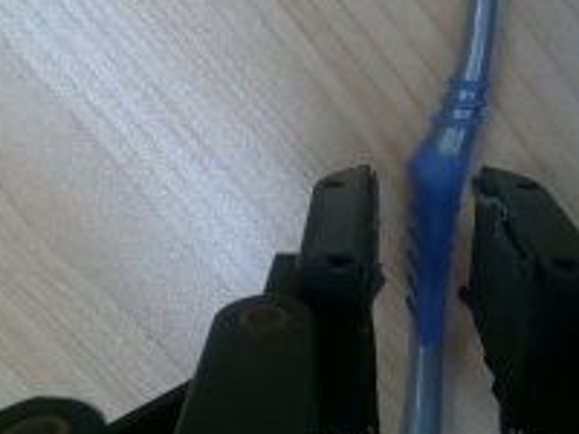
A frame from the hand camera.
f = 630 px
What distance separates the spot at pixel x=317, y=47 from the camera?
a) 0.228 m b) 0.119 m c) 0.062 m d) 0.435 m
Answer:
b
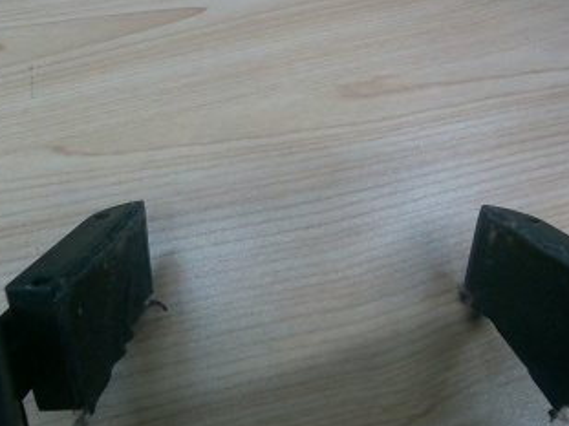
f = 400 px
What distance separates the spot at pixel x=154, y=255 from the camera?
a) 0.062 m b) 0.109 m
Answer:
b
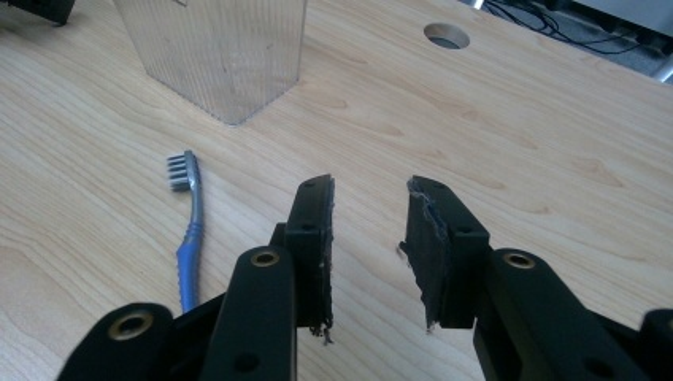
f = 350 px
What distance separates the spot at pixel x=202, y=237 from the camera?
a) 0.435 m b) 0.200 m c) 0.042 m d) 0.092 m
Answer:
b
